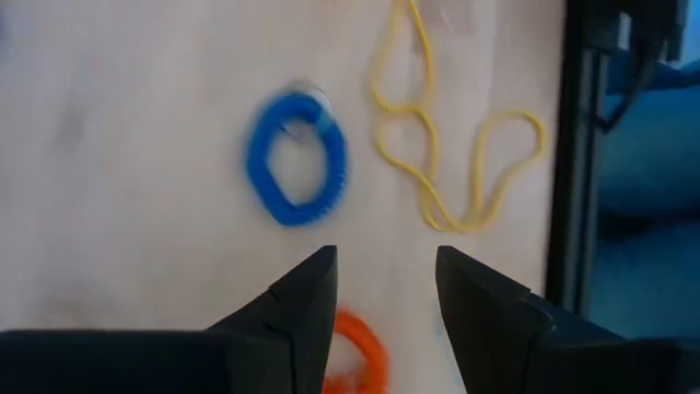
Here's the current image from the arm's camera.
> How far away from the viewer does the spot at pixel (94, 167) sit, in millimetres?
Roughly 137 millimetres
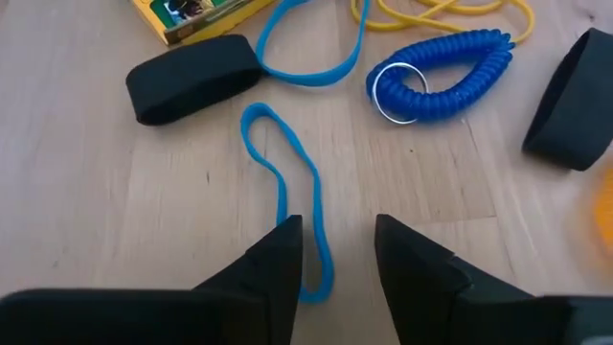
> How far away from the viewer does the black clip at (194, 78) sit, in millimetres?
Roughly 126 millimetres
